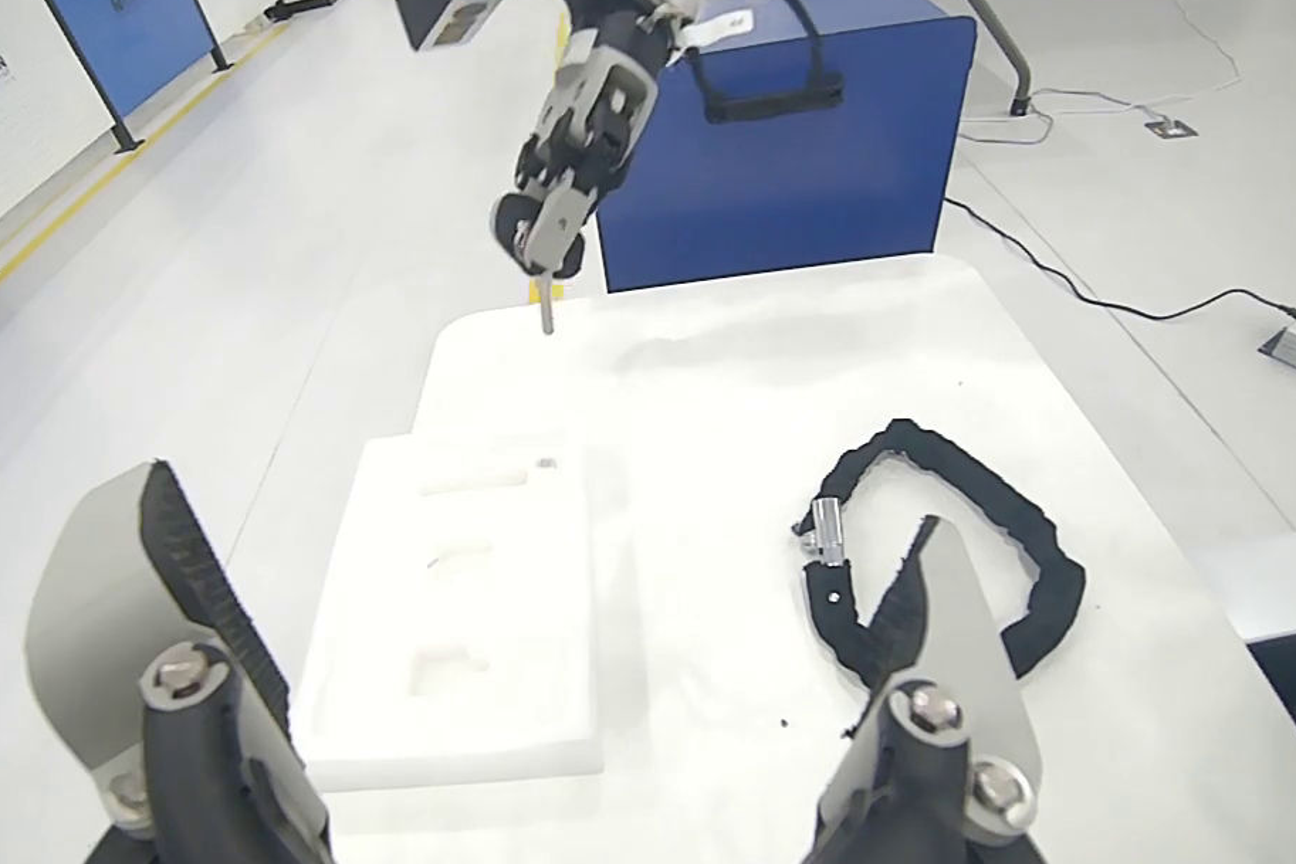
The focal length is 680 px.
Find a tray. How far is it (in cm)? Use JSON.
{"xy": [470, 737], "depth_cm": 41.6}
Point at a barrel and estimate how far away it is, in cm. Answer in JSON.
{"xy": [831, 527], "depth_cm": 47.6}
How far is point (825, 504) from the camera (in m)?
0.484
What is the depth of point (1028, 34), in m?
2.705
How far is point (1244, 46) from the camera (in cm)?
237.0
